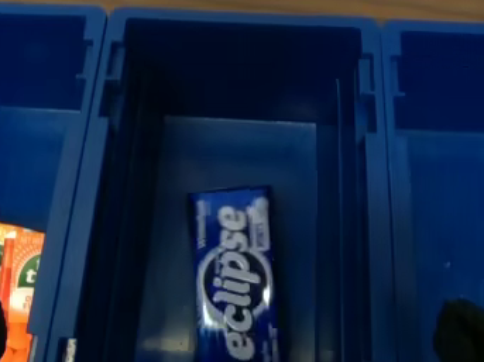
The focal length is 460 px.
measured fingertip distance to the blue gum packet at (234, 283) (meters) ... 0.092
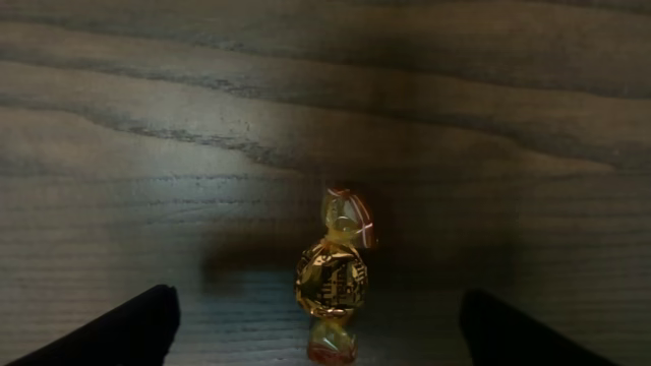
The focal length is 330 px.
measured fingertip distance to the gold candy at (334, 275) (meters) ... 0.005
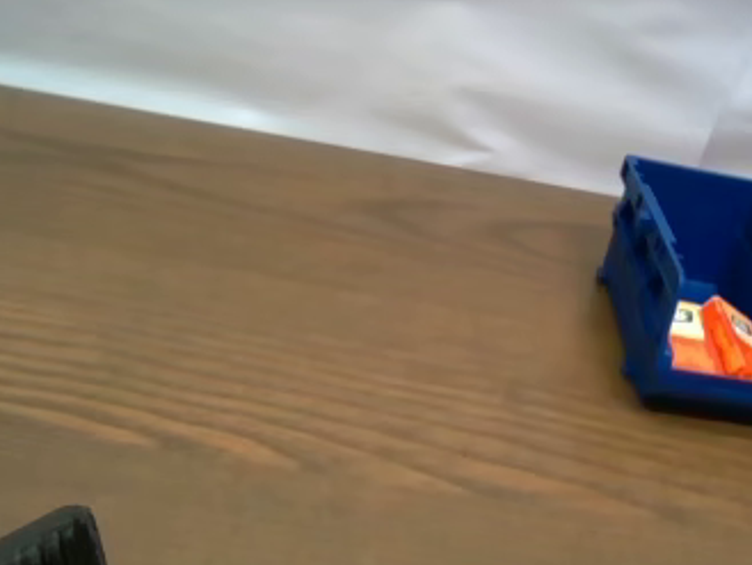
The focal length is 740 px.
measured fingertip distance to the orange packs at (725, 339) (meters) ... 0.347
